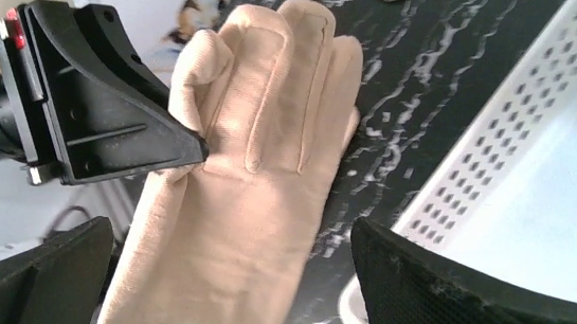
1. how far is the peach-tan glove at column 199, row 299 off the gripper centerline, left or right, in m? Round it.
0.02 to the left
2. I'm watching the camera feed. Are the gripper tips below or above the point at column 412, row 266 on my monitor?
above
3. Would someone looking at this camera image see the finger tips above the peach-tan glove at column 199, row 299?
yes
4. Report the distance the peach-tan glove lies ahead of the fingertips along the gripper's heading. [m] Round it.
0.02
